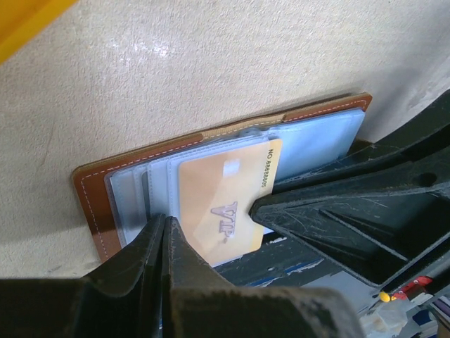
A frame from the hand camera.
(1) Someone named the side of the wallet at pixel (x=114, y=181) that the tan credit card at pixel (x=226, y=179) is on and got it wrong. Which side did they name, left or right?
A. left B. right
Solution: A.
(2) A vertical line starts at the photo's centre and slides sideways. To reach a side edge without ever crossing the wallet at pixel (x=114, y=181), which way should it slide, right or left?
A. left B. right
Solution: B.
